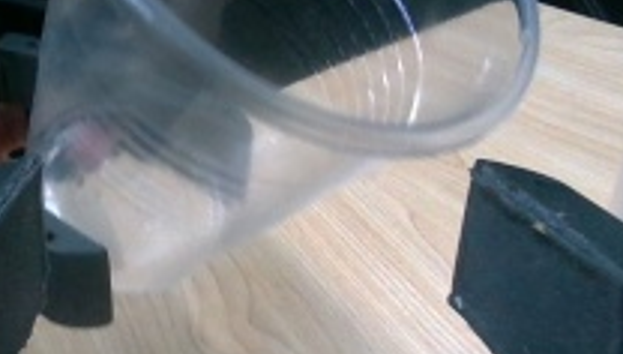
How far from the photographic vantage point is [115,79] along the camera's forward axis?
0.262ft

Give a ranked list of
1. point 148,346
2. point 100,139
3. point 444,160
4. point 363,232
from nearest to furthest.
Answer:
point 100,139 → point 148,346 → point 363,232 → point 444,160

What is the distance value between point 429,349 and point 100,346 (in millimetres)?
156

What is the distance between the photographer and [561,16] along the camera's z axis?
21.60 inches

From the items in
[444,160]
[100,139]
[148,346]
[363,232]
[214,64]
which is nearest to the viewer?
[214,64]

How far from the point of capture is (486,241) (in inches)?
3.89

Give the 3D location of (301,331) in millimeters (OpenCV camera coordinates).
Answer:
(-6, 73, 312)

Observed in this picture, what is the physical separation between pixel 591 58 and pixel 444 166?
0.158 meters

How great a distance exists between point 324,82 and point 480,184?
3.9cm

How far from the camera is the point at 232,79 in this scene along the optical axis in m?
0.069

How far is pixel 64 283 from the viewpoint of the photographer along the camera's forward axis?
124mm

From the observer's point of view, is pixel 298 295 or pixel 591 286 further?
pixel 298 295

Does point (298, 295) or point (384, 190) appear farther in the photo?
point (384, 190)

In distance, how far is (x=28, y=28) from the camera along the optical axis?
0.198 meters

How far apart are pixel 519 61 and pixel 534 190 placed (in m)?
0.018

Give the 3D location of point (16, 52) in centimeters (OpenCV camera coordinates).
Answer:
(-8.7, -3.7, 18.1)

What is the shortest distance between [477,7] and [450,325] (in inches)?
8.81

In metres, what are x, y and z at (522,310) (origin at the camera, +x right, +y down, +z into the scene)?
(0.027, 0.017, 0.091)

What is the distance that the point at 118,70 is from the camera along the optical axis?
0.257 ft

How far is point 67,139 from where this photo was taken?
3.91 inches

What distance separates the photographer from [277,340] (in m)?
0.308

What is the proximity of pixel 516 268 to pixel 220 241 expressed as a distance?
4.7cm

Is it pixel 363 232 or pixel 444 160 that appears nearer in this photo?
pixel 363 232
